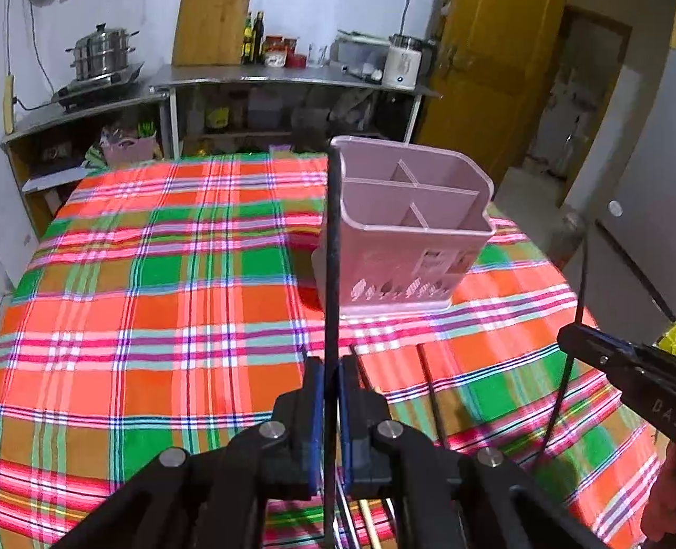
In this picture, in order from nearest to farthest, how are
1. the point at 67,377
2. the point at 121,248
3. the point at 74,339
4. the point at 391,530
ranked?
the point at 391,530 → the point at 67,377 → the point at 74,339 → the point at 121,248

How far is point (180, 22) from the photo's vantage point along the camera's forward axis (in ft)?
3.207

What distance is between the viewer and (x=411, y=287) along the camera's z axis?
303 millimetres

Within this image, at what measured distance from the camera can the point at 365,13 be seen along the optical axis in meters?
1.236

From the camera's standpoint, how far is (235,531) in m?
0.046

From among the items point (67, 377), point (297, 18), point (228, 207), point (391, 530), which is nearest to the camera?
point (391, 530)

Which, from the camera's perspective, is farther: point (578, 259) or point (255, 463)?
point (578, 259)

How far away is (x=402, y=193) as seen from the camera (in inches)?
10.72

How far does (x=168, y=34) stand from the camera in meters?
1.012

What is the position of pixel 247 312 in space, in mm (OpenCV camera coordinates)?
(-82, 35, 288)

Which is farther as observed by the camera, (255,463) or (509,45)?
(509,45)

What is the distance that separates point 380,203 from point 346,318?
113 millimetres

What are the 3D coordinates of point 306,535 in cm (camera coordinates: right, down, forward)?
(-2.0, 17.8, 16.7)

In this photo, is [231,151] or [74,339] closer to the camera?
[74,339]

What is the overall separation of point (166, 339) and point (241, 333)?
6.9 cm

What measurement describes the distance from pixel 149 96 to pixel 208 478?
1.185m

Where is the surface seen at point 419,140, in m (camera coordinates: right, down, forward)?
(0.409, -0.674, 1.490)

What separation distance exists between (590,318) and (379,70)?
1300 millimetres

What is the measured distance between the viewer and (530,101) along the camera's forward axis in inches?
59.54

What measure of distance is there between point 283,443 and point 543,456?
0.285m

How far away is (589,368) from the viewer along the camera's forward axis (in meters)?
0.304

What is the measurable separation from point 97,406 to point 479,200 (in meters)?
0.389

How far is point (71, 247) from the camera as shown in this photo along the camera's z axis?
299mm
